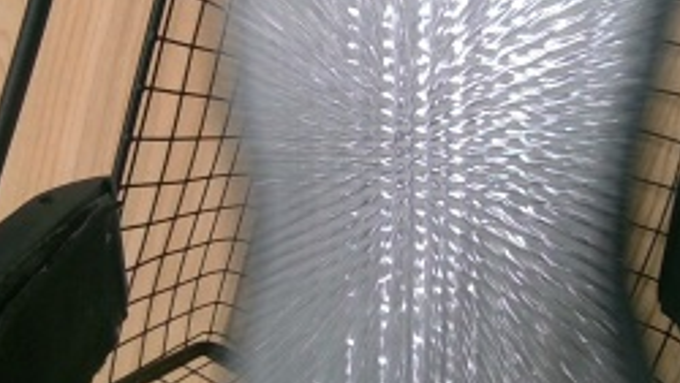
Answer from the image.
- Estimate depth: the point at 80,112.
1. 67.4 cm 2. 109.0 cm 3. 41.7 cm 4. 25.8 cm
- 4.
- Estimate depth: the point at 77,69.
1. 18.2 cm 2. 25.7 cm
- 2.
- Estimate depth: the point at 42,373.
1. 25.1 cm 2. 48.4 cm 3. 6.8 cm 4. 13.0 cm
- 3.
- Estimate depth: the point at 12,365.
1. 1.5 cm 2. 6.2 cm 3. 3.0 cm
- 2.
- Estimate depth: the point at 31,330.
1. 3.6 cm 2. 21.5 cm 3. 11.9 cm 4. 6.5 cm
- 4.
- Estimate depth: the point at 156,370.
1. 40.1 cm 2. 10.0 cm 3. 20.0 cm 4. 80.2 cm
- 3.
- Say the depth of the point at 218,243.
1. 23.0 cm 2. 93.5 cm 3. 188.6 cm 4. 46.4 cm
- 1.
